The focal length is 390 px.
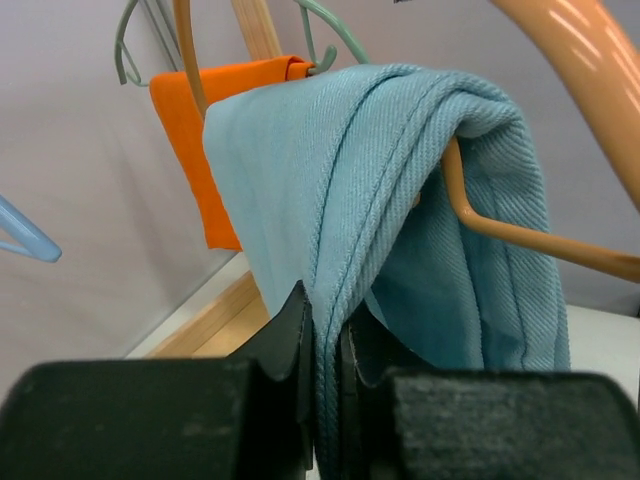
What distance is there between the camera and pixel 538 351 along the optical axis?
12.9 centimetres

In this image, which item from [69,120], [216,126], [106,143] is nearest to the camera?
[216,126]

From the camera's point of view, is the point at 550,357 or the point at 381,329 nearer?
the point at 381,329

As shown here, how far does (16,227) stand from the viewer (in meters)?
0.204

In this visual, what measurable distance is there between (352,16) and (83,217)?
1.682ft

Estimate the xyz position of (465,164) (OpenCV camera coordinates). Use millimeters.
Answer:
(45, -24, 123)

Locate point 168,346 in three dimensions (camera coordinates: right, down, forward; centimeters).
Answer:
(-24.5, 16.6, 60.9)

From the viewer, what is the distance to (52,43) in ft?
1.837

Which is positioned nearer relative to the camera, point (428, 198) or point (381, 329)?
point (381, 329)

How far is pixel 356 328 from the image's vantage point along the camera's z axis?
0.096 m

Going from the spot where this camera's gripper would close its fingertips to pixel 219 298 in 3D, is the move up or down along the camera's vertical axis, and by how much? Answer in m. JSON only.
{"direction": "down", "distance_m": 0.080}

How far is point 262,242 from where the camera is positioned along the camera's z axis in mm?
187

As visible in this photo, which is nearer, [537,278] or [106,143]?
[537,278]

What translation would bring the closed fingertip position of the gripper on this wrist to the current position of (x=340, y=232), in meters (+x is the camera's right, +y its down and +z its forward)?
(0.003, -0.021, -0.045)

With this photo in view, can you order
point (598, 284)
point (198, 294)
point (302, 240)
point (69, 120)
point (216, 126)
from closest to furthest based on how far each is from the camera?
point (302, 240)
point (216, 126)
point (598, 284)
point (69, 120)
point (198, 294)

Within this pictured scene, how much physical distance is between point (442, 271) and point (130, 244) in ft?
2.226

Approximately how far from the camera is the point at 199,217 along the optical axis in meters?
0.806

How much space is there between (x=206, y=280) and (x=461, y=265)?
76.5 centimetres

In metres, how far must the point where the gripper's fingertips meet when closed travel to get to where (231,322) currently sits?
0.562

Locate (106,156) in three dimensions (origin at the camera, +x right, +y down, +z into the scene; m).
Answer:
(-0.362, -0.140, 0.642)

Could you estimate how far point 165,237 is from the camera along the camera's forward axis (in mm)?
749

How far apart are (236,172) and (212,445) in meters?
0.178

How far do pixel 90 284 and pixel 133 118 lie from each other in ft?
0.956

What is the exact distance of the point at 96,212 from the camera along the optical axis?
2.101ft

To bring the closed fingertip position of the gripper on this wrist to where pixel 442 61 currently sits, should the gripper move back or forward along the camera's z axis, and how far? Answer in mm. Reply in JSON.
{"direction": "forward", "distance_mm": 340}

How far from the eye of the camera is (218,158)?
213 mm

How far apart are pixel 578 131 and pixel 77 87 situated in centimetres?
70.0
